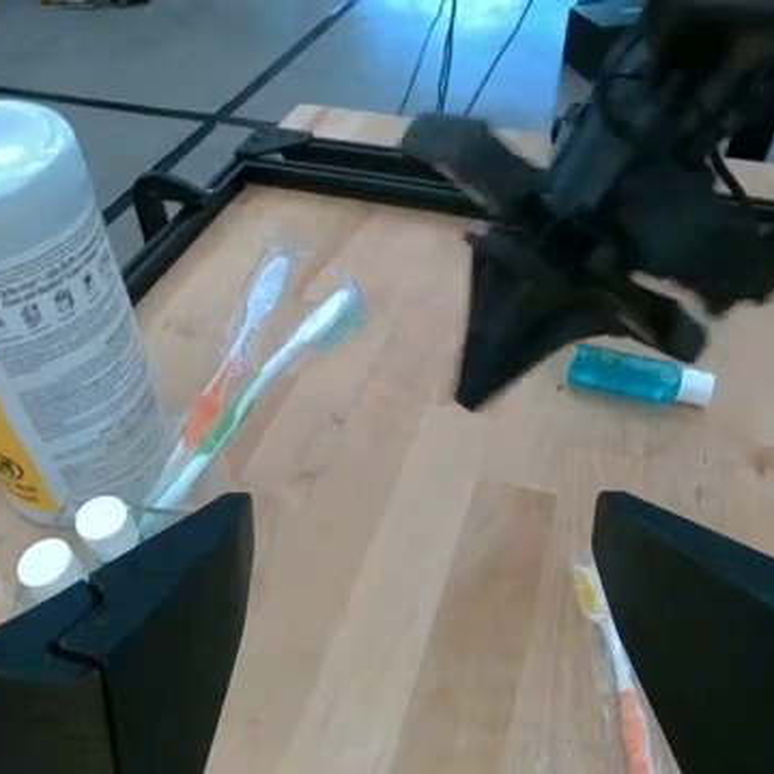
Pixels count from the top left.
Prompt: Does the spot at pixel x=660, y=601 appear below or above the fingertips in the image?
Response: below

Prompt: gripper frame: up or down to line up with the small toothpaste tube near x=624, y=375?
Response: down

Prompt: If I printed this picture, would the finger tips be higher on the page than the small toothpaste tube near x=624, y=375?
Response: no

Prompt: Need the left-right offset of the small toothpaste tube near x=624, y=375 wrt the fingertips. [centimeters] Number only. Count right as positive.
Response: 16.5

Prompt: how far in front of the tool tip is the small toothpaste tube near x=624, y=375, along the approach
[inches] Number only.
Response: 13.3

